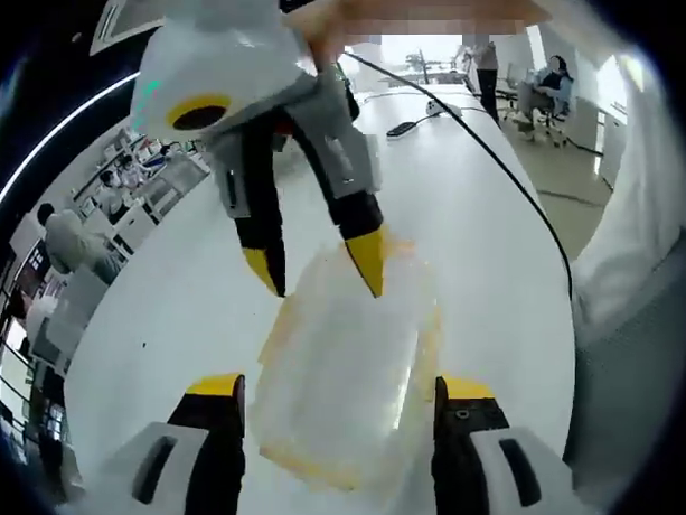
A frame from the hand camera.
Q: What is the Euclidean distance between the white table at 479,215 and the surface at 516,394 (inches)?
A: 9.2 inches
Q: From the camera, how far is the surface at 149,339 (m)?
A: 0.315 metres
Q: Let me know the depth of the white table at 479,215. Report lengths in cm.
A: 28.6 centimetres
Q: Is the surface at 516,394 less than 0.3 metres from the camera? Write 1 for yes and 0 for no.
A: 1
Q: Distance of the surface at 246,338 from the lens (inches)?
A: 10.2 inches
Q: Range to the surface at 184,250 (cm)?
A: 50.4 centimetres
